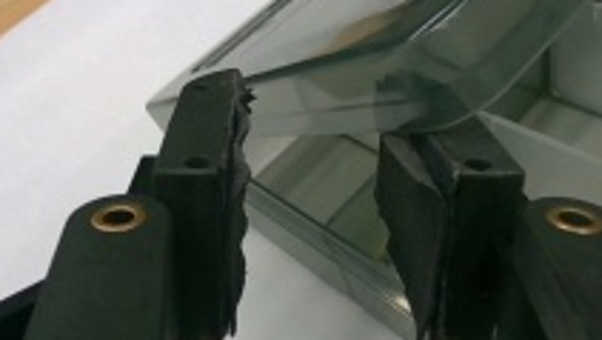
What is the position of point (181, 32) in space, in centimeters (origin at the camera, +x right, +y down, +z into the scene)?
(-5.8, -6.6, 29.2)

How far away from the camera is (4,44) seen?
0.33 m

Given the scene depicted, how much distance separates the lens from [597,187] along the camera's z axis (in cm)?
13.7

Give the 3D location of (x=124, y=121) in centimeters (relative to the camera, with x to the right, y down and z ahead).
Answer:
(-7.6, -2.1, 26.0)

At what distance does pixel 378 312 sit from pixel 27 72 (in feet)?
0.75

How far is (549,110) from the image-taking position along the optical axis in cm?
20.2

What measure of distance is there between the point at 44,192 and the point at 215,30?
0.11 metres

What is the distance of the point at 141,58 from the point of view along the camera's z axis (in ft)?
0.94

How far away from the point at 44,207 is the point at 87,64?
0.285 feet

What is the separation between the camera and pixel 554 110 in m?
0.20

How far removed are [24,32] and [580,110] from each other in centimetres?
28.2

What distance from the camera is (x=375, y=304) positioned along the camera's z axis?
0.539 feet

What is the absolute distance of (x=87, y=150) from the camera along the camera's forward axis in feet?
0.84

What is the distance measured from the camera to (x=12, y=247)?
230 mm

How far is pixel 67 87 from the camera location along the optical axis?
0.29m

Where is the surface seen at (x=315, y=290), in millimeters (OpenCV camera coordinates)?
(4, 35, 186)
